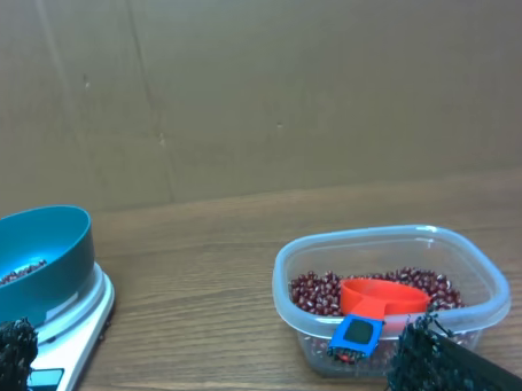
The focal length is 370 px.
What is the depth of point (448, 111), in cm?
53.6
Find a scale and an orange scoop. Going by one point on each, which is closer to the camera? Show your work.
Scale: pixel (72, 328), depth ≈ 35.9 cm
Orange scoop: pixel (371, 304), depth ≈ 25.4 cm
Comparison: 25.4 < 35.9
Closer: orange scoop
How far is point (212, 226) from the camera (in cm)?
55.6
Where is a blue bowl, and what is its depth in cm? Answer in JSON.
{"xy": [39, 234], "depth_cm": 44.9}
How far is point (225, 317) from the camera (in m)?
0.376
